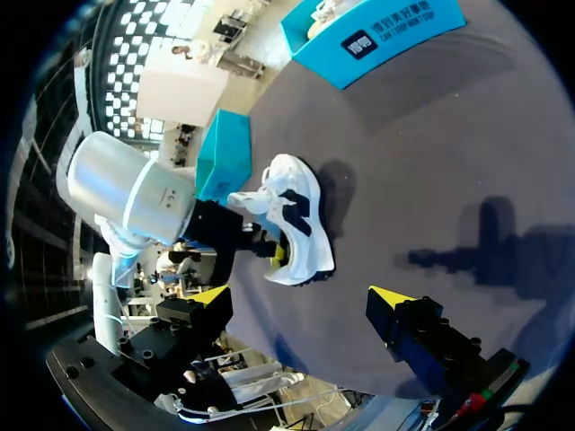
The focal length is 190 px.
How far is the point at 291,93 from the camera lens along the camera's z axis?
47.6 cm

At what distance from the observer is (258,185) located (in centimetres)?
58.8

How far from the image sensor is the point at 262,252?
31.6 centimetres

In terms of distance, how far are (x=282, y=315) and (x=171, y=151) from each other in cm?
773.8

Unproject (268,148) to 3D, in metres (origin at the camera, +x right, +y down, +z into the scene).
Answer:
(-0.100, -0.225, 0.554)

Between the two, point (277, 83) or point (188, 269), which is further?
point (188, 269)

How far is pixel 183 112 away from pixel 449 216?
653.2 centimetres

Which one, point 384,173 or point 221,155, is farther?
point 221,155

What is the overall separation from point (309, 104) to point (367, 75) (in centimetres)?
17.5

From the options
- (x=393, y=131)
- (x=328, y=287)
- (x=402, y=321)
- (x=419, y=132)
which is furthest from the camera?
(x=328, y=287)

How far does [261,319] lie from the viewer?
563 mm

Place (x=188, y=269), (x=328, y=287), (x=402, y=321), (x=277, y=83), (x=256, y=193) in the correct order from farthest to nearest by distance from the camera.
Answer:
(x=188, y=269) → (x=277, y=83) → (x=328, y=287) → (x=256, y=193) → (x=402, y=321)

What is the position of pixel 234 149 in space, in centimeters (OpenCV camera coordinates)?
(-23.3, -25.1, 60.4)

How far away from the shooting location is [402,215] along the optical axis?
25.4 cm

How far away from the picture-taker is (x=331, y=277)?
0.355 m

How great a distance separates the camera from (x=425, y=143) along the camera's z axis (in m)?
0.220

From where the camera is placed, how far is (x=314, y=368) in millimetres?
373

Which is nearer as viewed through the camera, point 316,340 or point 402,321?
point 402,321

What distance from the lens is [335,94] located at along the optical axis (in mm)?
351

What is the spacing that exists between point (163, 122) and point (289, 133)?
288.42 inches

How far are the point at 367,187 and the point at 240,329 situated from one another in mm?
786

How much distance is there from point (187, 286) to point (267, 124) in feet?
16.707

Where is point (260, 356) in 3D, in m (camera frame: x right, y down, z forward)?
(-0.605, 2.048, 2.280)
